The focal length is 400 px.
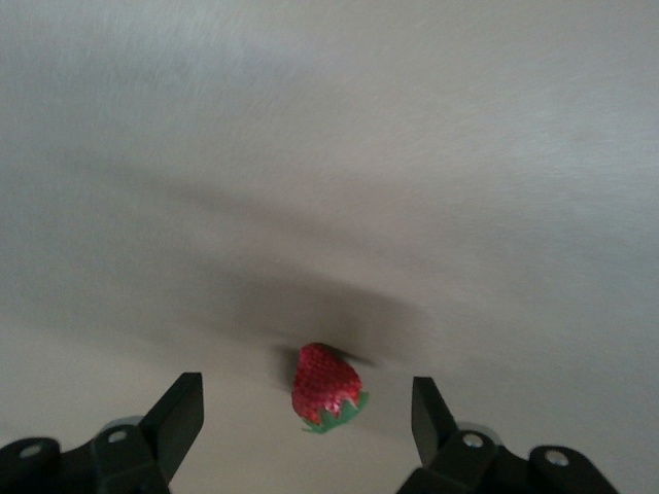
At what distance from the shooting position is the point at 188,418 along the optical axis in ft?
0.46

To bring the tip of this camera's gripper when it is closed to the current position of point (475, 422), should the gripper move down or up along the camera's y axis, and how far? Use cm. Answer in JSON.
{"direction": "down", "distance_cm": 1.9}

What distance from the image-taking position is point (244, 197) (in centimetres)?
16.8

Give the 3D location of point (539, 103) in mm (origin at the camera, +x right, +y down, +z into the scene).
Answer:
(76, -55, 146)

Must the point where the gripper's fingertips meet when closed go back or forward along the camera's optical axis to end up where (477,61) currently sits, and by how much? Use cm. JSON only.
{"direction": "back", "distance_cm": 2.0}

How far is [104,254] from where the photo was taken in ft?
0.60

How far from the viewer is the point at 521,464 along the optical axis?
0.10 m

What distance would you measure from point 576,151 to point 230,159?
0.442 ft

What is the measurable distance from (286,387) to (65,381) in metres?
0.12

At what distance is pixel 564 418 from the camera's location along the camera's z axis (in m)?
0.18

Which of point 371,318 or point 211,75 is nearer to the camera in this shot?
point 211,75

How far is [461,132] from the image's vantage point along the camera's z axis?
0.15 m

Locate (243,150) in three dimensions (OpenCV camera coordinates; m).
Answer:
(-0.036, -0.041, 0.162)

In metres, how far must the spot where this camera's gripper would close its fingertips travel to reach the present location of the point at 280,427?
0.05

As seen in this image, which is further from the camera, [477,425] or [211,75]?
[477,425]

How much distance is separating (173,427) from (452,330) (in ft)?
0.38

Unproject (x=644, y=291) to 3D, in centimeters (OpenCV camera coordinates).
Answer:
(12.8, 1.7, 16.2)

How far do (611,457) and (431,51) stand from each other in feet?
0.65

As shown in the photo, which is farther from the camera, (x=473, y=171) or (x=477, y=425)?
(x=477, y=425)

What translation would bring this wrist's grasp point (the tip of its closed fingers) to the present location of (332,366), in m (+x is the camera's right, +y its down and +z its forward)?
(0.010, -0.011, 0.011)

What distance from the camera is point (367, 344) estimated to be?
182 mm

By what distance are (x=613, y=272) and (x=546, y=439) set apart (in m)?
0.09

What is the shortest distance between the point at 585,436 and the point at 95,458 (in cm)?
20.0

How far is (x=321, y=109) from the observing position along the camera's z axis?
15.5 cm

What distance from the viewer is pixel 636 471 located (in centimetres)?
18.7
